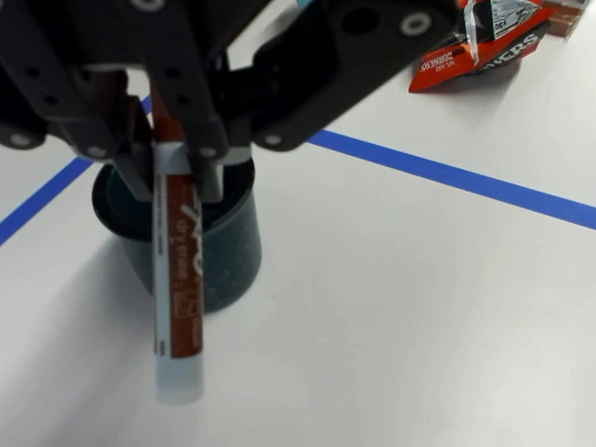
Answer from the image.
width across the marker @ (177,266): 0.7 inches
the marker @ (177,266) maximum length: 3.7 inches
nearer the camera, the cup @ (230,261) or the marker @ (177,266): The marker
